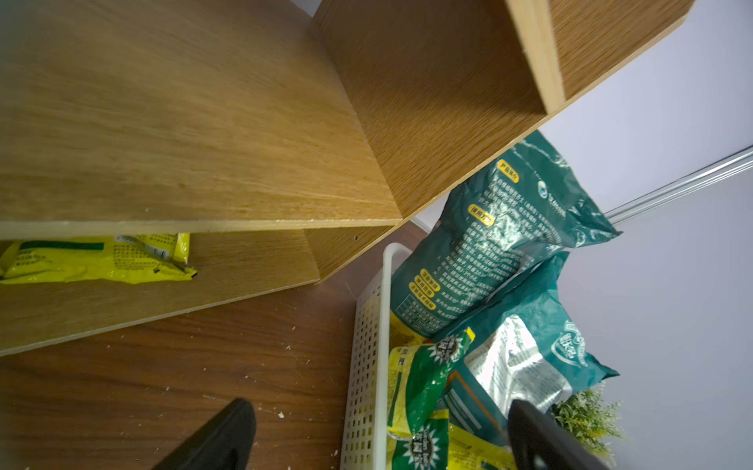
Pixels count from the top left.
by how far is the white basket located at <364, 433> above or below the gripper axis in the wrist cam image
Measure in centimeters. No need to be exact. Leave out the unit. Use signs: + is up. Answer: -19
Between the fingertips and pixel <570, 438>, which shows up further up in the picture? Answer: The fingertips
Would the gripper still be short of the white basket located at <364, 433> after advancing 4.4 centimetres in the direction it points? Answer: Yes
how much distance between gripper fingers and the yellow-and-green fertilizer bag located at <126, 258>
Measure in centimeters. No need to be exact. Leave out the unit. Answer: 23
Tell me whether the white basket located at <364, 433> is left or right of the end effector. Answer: left
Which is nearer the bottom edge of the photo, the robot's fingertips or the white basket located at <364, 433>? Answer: The white basket located at <364, 433>
